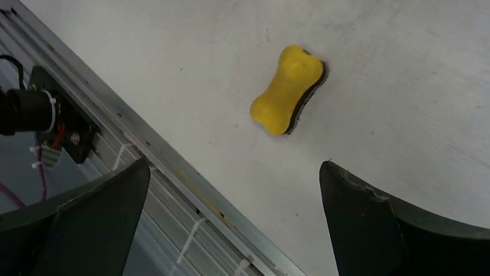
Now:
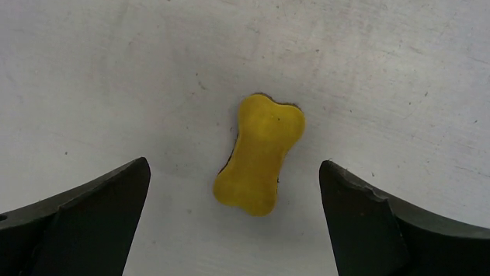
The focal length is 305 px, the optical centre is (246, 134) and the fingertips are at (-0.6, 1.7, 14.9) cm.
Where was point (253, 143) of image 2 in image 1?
[282, 79]
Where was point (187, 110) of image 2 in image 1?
[255, 54]
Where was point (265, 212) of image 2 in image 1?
[279, 132]
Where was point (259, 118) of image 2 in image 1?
[291, 62]
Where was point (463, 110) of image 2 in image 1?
[467, 93]
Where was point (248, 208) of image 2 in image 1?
[267, 126]
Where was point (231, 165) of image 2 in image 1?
[265, 93]
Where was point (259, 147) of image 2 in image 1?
[285, 83]
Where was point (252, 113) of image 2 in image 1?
[288, 58]
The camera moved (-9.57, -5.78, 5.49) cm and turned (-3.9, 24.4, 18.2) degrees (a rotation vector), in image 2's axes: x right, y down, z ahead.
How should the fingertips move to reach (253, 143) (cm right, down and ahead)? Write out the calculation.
In image 1: (282, 79)
Lens distortion: small
With the camera's turn undone = (282, 79) rotated by (3.9, -24.4, -18.2) degrees = (126, 66)
Disparity in x = 126 - 253 = -127 px
Pixels from centre = 126 - 246 = -120 px
Depth = (focal length × move right - pixels from centre × move ahead) / disparity = (305 × (-9.57) - (-120) × 5.49) / (-127) = (-2918.85 - (-658.8)) / (-127) = -2260.05 / (-127) = 17.8 cm
Right of the camera = (x - centre x) × depth / focal length = (253 - 246) × 17.8 / 305 = 0.4 cm
Down from the camera = (y - centre y) × depth / focal length = (143 - 134) × 17.8 / 305 = 0.5 cm
Offset = (right, down, depth) - fingertips = (0.4, 0.5, 17.8) - (-0.6, 1.7, 14.9) = (1.0, -1.2, 2.9) cm
Is that point where the fingertips would close? no
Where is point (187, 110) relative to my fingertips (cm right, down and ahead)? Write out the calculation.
In image 1: (255, 54)
Lens distortion: small
With the camera's turn undone = (255, 54) rotated by (3.9, -24.4, -18.2) degrees = (85, 46)
Disparity in x = 85 - 187 = -102 px
Pixels from centre = 85 - 246 = -161 px
Depth = (focal length × move right - pixels from centre × move ahead) / disparity = (305 × (-9.57) - (-161) × 5.49) / (-102) = (-2918.85 - (-883.89)) / (-102) = -2034.96 / (-102) = 20.0 cm
Right of the camera = (x - centre x) × depth / focal length = (187 - 246) × 20.0 / 305 = -3.9 cm
Down from the camera = (y - centre y) × depth / focal length = (110 - 134) × 20.0 / 305 = -1.6 cm
Offset = (right, down, depth) - fingertips = (-3.9, -1.6, 20.0) - (-0.6, 1.7, 14.9) = (-3.3, -3.3, 5.1) cm
Is that point where the fingertips would close? no
